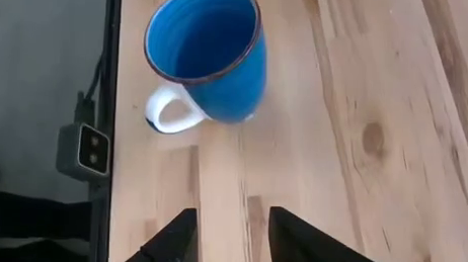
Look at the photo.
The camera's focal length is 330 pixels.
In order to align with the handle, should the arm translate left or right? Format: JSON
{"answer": "left"}
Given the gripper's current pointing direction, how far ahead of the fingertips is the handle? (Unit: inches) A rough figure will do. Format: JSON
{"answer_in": 6}
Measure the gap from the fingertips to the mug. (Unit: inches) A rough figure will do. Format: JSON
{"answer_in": 9}
